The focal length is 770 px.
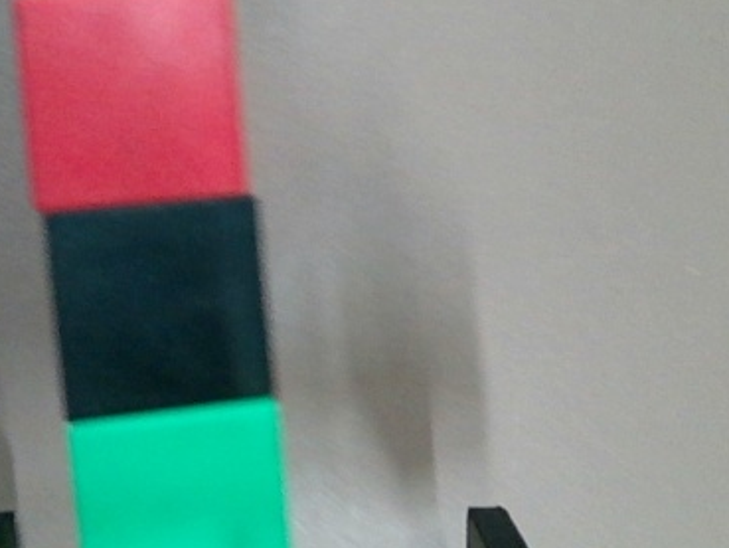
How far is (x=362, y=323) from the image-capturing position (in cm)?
16.7

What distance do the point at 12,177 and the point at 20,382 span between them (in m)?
0.042

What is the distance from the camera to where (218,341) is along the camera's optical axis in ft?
0.404

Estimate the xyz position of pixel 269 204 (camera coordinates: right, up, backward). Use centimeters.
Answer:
(-2.0, 1.5, -16.0)

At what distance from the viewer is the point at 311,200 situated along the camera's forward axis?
0.162 meters

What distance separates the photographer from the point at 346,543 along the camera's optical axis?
0.169 m

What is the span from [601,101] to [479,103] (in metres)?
0.029

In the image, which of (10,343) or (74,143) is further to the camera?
(10,343)

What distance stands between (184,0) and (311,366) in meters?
0.081

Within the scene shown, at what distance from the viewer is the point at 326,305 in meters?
0.165

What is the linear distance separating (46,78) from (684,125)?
141 millimetres

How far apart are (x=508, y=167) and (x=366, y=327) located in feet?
0.156

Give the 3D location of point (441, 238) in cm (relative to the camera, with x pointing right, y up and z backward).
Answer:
(1.6, 0.8, -17.0)

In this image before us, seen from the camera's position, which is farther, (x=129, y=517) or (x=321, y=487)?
(x=321, y=487)

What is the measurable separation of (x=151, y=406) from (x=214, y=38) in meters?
0.060

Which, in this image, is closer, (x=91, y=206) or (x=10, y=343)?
(x=91, y=206)

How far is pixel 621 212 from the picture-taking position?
0.179 m

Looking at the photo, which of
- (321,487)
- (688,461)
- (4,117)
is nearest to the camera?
(4,117)

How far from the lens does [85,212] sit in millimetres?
116

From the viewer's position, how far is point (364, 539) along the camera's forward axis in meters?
0.170

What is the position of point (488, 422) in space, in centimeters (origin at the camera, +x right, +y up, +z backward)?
(2.7, -3.3, -17.5)

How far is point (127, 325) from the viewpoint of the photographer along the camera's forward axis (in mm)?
120

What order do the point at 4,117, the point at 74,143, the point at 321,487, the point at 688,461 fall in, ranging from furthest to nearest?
the point at 688,461 → the point at 321,487 → the point at 4,117 → the point at 74,143
